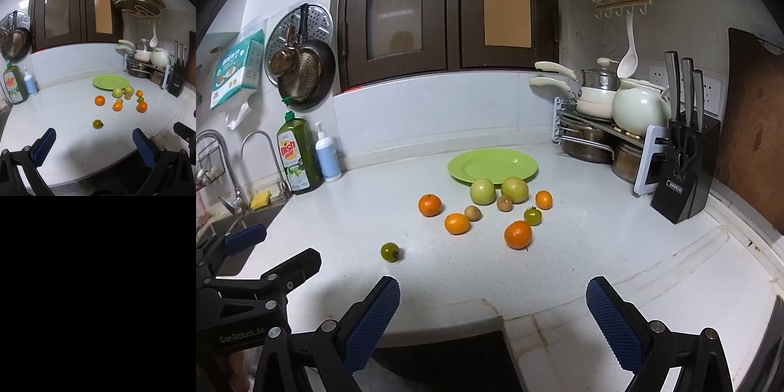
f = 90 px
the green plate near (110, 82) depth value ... 22 in.
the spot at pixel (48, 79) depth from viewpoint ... 22 in.
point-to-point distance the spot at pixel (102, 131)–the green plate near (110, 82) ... 14 in.
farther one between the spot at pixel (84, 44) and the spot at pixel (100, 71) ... The spot at pixel (100, 71).
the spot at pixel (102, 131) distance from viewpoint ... 11 in.
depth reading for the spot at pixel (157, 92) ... 19 in.
